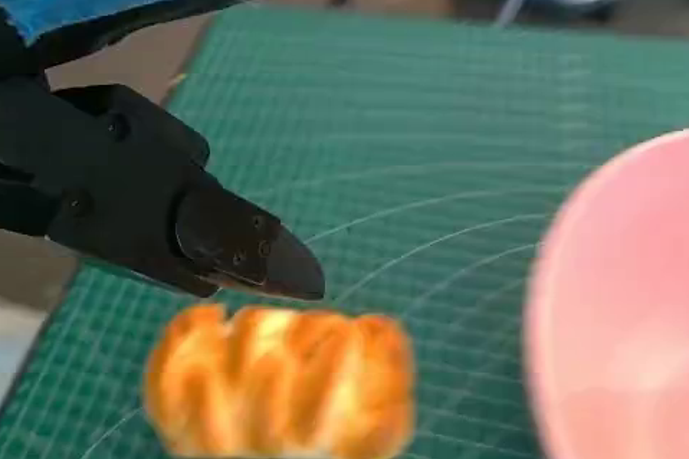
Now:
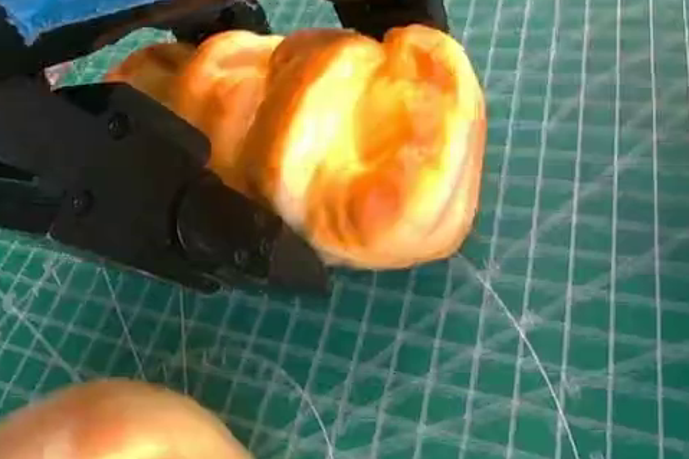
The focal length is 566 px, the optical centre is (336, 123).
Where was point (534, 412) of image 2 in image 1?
out of view
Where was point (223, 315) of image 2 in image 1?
out of view
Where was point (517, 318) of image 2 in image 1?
out of view
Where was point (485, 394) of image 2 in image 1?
out of view
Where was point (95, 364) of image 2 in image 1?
out of view
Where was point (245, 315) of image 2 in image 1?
out of view
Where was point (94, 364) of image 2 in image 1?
out of view
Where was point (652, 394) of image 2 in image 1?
out of view
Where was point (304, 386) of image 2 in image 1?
out of view
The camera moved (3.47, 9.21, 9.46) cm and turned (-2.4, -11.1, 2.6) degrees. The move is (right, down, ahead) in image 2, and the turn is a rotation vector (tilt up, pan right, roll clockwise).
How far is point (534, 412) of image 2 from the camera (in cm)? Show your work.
In image 1: out of view, so can't triangulate
Depth by eye ≈ 12.6 cm
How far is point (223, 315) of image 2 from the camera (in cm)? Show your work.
In image 1: out of view, so can't triangulate
Depth by eye ≈ 16.0 cm
